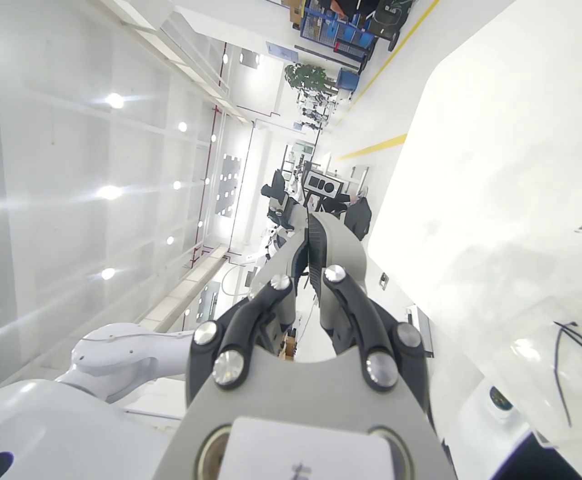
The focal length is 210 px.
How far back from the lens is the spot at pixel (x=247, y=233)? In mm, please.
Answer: 8075 millimeters
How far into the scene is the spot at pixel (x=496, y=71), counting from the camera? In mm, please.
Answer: 368 millimeters
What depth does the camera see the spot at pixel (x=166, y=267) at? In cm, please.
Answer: 635.7 centimeters
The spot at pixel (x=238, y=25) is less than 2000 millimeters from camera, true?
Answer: no
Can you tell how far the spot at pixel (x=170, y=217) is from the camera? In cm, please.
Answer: 620.3 centimeters
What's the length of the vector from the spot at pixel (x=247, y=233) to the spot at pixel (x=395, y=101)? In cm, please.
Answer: 685.4 centimeters
